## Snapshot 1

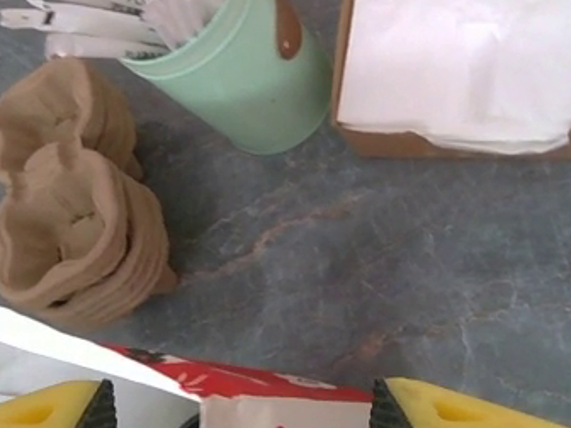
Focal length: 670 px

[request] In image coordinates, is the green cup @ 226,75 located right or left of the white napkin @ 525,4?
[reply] Left.
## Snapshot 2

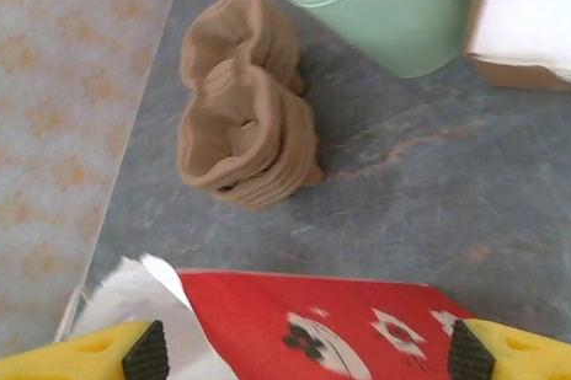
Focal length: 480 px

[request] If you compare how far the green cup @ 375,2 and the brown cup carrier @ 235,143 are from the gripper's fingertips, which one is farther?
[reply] The brown cup carrier.
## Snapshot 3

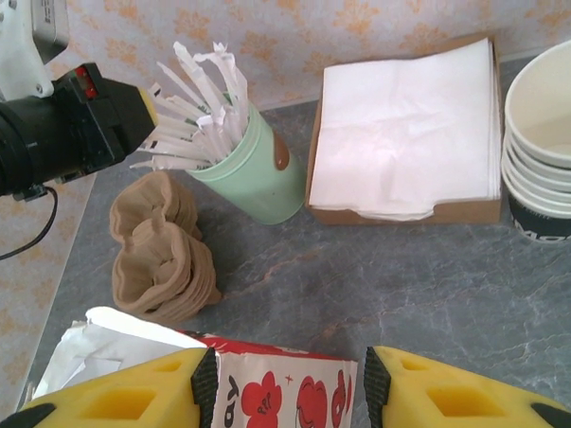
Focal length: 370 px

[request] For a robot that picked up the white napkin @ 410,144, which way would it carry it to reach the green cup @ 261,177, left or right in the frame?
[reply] Left.
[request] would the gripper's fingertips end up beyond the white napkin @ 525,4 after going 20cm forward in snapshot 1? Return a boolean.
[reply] False
